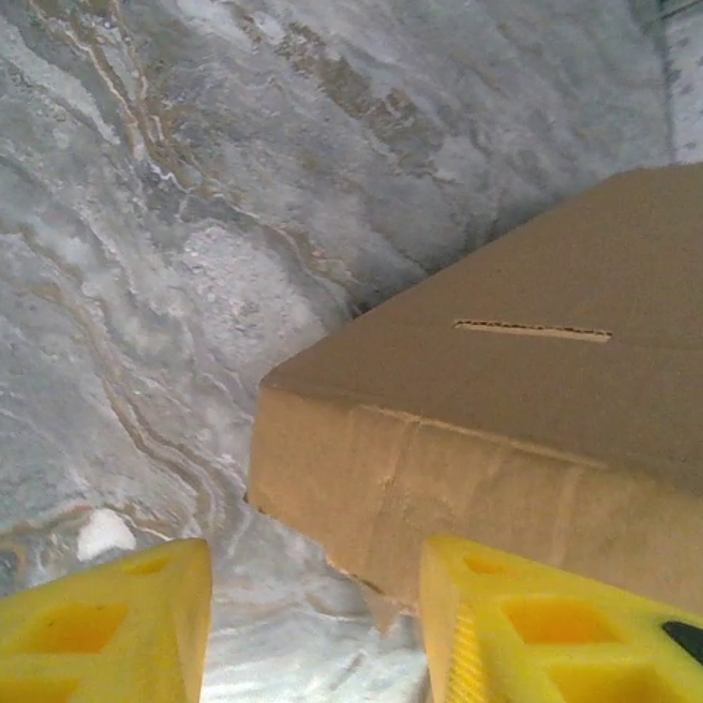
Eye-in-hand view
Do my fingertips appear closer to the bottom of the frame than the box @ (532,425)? yes
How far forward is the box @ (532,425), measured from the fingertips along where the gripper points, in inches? 2.1 in
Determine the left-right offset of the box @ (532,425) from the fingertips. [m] right 0.055 m
